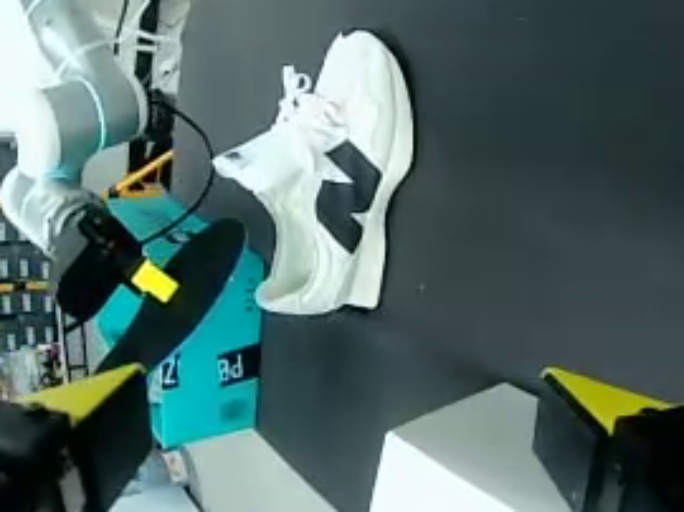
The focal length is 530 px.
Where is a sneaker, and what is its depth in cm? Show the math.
Position in the image: (335, 166)
Edge pixels: (290, 67), (370, 307)
Size in the image = √((370 - 290)² + (307 - 67)²) = 253 px
Actual size ≈ 25.9 cm
Distance from the camera = focal length · actual size / size in the image = 530 · 25.9 / 253 = 54.3 cm
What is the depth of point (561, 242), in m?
0.39
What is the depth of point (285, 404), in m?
0.71
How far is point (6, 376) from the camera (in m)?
3.02
